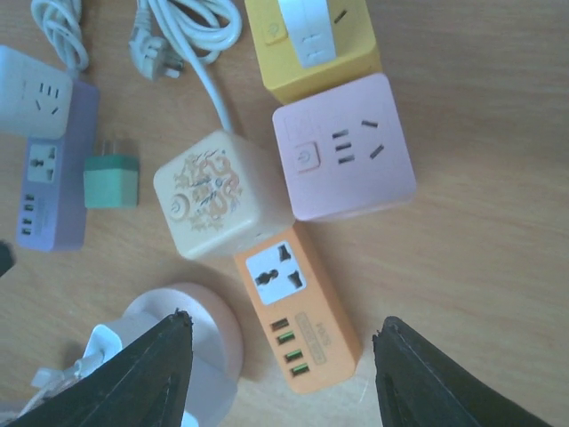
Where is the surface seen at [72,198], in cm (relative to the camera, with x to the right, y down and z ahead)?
(-19.1, -1.1, 31.6)

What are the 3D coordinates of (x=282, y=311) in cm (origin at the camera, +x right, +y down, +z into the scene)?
(0.0, 6.6, 23.0)

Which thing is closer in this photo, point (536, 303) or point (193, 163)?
point (193, 163)

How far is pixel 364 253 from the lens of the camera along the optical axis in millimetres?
243

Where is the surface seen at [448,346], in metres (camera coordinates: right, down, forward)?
(0.107, 0.087, 0.223)

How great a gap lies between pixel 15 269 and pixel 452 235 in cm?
41.5

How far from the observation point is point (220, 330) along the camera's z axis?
249 mm

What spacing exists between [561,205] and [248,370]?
23.9 centimetres

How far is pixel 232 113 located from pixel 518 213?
0.702ft

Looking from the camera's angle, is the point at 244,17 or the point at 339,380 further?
the point at 244,17

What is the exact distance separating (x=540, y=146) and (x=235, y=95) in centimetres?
21.5

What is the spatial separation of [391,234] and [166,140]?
0.202m

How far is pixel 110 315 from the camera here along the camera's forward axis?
1.040ft

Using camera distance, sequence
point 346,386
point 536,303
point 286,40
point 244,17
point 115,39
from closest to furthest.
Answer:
point 286,40 → point 536,303 → point 346,386 → point 244,17 → point 115,39

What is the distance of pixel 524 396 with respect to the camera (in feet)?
0.684

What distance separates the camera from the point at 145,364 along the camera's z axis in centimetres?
6.7

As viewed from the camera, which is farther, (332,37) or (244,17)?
(244,17)

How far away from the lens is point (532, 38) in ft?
0.702

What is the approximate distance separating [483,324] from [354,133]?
151 mm

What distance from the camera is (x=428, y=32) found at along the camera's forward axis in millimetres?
235

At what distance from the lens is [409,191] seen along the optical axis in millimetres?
154

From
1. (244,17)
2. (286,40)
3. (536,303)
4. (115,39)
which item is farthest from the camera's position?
(115,39)

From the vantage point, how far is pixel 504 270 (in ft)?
0.704
